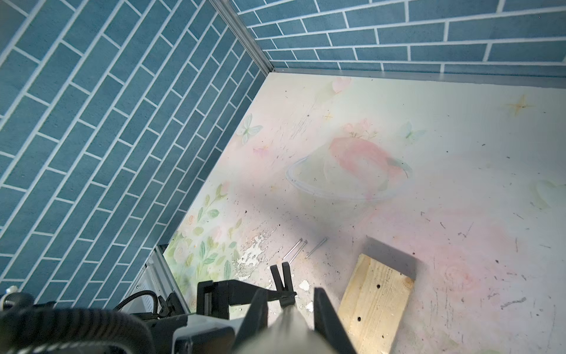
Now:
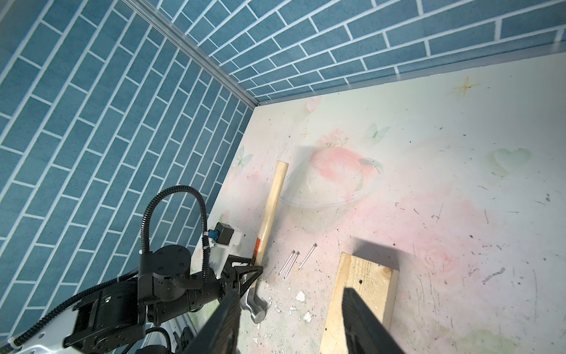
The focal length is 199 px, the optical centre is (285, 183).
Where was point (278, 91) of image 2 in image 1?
[299, 61]
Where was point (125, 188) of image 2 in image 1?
[114, 138]
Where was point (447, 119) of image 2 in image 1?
[492, 136]
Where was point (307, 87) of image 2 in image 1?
[335, 63]
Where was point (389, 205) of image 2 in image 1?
[413, 213]
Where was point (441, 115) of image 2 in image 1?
[486, 130]
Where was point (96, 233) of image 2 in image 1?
[77, 183]
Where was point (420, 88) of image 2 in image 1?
[467, 96]
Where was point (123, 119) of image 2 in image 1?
[118, 55]
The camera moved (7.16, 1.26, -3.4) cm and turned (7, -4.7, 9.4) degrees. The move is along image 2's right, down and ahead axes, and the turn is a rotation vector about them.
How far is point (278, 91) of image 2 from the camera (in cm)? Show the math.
In image 1: (299, 61)
Lens distortion: small, but non-square pixels can throw off triangulation
Depth by eye ≈ 70.7 cm
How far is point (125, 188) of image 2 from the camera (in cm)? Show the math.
In image 1: (114, 138)
Lens distortion: small
Corrected for the turn = (114, 138) rotated by (-7, 4.7, -9.4) degrees = (140, 190)
Shift in x = 140 - 125 = 15 px
Pixels from centre = 140 - 285 = -145 px
Depth = (focal length · move right - pixels from centre · move ahead) / shift = (199 · 7.16 - (-145) · (-3.4)) / 15 = (1424.84 - 493) / 15 = 931.84 / 15 = 62.1 cm
